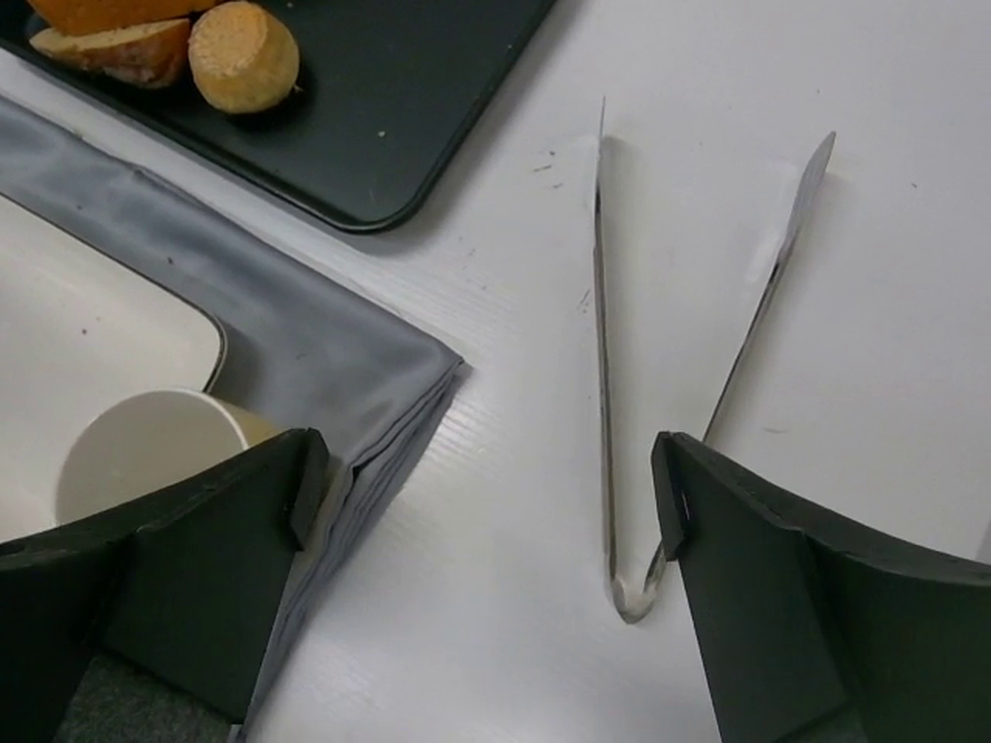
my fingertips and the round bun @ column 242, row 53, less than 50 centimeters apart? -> yes
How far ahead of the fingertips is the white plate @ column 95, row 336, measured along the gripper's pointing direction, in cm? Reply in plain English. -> Counting only the direction the gripper points, the white plate @ column 95, row 336 is ahead of the jaw tips by 15.1 centimeters.
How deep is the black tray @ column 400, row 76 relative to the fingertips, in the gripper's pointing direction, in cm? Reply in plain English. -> Only counting the approach direction, the black tray @ column 400, row 76 is forward of the fingertip plane by 30.4 centimeters.
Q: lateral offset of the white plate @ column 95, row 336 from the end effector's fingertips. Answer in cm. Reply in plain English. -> Measured sideways from the fingers, the position of the white plate @ column 95, row 336 is 23.2 centimeters left.
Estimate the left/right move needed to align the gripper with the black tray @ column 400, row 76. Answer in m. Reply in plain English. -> The side offset from the fingertips to the black tray @ column 400, row 76 works out to 0.065 meters left.
